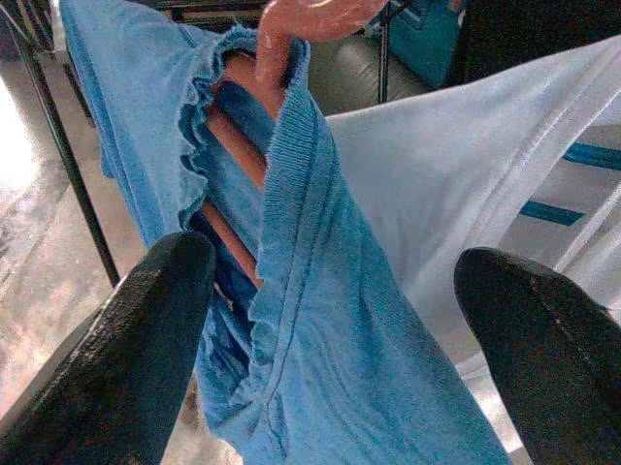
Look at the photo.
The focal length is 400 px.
Query: Tell me the depth offset from the spot at pixel (x=367, y=263) to the spot at pixel (x=351, y=434). Use inches.
Result: The distance from the camera to the spot at pixel (x=351, y=434) exceeds that to the spot at pixel (x=367, y=263) by 1.0 inches.
Query: In this picture, how far from the camera is the blue cloth at (x=320, y=320)? Use inches.
Result: The camera sees the blue cloth at (x=320, y=320) at a depth of 4.8 inches.
Query: How far off is the spot at pixel (x=153, y=336) from whoever took this picture? Use inches.
Result: The range from the camera to the spot at pixel (x=153, y=336) is 2.6 inches.
